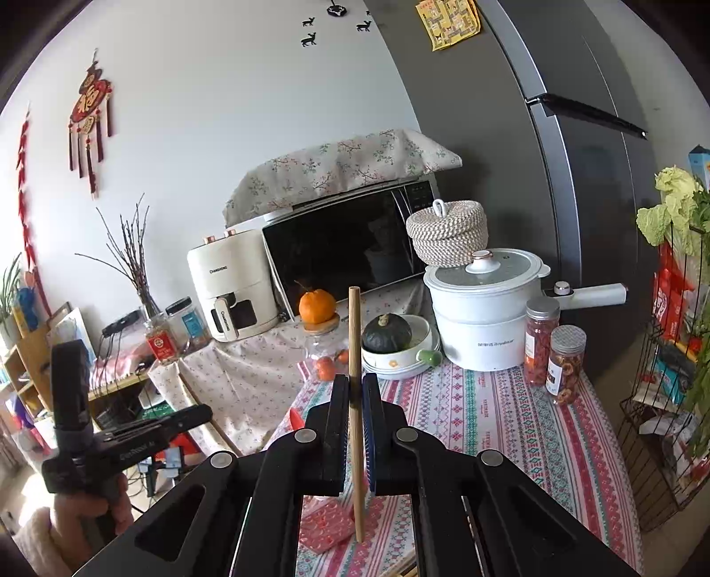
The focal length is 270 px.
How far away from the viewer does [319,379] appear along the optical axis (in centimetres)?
61.0

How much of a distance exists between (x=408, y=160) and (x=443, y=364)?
480 mm

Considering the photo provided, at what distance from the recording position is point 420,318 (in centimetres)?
58.0

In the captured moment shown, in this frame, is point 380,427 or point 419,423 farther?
point 419,423

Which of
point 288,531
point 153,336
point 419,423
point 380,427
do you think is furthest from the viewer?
point 153,336

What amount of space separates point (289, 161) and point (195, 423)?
566 millimetres

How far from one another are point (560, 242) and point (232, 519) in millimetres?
685

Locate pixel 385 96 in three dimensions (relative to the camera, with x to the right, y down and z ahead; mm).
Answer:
(110, -821, 797)

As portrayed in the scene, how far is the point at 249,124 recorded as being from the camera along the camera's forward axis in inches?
29.60

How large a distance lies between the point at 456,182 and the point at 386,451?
3.024 ft

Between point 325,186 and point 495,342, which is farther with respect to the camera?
point 325,186

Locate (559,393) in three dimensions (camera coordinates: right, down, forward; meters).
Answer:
(0.309, 0.125, 0.320)

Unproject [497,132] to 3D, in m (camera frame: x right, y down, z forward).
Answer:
(0.352, -0.452, 0.509)

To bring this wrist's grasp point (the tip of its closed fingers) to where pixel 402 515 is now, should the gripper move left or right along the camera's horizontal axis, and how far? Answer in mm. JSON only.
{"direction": "right", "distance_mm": 57}

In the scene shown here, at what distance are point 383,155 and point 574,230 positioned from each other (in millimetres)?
473

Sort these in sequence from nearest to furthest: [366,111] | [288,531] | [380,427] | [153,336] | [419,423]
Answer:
[288,531]
[380,427]
[419,423]
[153,336]
[366,111]

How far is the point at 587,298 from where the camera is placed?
0.385 metres

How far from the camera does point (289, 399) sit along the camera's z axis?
0.798 metres

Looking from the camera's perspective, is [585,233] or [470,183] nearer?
[585,233]

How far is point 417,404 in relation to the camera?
1.499 ft

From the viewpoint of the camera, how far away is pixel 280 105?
74.9cm

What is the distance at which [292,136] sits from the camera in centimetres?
80.0

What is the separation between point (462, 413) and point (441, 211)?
390 mm

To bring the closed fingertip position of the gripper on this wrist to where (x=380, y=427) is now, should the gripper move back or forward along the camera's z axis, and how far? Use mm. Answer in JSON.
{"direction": "back", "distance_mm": 45}

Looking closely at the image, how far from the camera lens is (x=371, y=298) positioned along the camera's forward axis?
0.747 metres

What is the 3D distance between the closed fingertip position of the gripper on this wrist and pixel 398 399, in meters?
0.381

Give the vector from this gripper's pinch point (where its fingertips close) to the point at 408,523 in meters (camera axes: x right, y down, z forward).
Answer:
(0.063, 0.223, 0.128)
